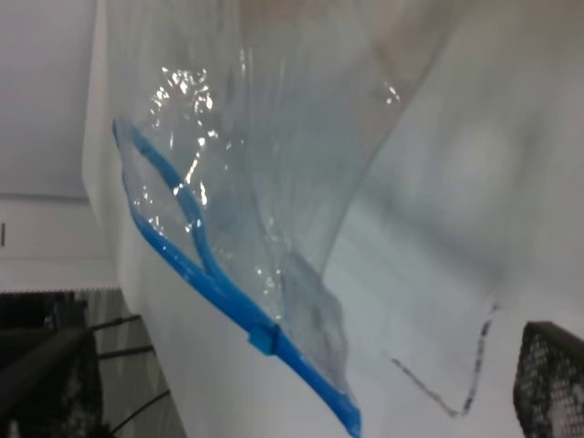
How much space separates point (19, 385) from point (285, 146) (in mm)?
182

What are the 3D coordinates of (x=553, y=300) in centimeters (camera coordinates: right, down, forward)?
(6.4, 2.0, 13.9)

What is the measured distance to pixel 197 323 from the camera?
1.191 ft

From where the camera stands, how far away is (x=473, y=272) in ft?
0.526

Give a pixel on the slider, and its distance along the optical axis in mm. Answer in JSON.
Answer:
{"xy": [263, 340], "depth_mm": 177}

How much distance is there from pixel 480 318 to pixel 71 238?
1.679 m

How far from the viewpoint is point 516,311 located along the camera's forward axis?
148mm

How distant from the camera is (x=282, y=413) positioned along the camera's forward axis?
26.0cm

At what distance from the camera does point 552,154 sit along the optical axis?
140 mm

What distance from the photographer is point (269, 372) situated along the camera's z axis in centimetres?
27.2

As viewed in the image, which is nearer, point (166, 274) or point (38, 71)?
point (166, 274)

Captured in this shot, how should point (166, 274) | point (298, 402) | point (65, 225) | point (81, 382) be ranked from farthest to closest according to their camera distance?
1. point (65, 225)
2. point (166, 274)
3. point (298, 402)
4. point (81, 382)

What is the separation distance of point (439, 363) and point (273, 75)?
0.530ft

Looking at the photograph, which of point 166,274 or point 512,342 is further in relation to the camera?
point 166,274

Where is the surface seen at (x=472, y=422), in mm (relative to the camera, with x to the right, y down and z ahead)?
(51, 58, 160)

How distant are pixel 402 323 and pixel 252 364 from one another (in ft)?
0.413

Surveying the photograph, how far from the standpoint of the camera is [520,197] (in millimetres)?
147

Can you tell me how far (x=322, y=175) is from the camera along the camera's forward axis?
0.232 m
